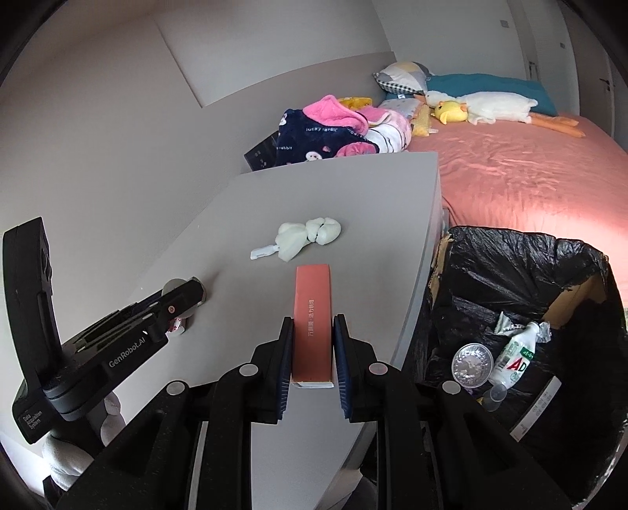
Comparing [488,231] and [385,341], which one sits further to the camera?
[488,231]

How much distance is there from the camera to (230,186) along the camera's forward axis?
1.825 ft

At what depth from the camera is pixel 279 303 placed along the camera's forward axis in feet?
0.786

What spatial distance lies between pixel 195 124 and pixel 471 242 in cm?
62.8

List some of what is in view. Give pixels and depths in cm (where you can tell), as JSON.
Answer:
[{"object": "round foil lid", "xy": [471, 363], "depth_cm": 33.5}, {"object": "plastic bottle", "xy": [516, 353]}, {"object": "slim orange box", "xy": [313, 318], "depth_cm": 11.5}, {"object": "salmon sheet", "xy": [522, 168]}, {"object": "plush duck", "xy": [479, 103], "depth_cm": 91.3}, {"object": "black-lined trash bin", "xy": [522, 274]}]

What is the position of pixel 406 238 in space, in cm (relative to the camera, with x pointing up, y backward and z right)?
(2.6, -23.6, 9.5)

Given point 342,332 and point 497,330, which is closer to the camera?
point 342,332

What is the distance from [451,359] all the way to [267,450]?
36.4 centimetres

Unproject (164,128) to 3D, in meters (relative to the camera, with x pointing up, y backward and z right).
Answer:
(0.301, -0.395, -0.333)

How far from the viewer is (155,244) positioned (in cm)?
43.8

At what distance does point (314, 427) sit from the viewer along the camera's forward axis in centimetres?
14.6

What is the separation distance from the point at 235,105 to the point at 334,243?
550 mm

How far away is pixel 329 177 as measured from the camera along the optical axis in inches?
15.18

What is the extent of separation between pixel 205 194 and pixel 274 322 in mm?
440

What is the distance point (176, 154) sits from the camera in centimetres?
44.0

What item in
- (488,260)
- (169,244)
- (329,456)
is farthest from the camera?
(169,244)

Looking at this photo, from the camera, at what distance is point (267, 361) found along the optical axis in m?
0.085

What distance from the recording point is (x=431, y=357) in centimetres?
38.3
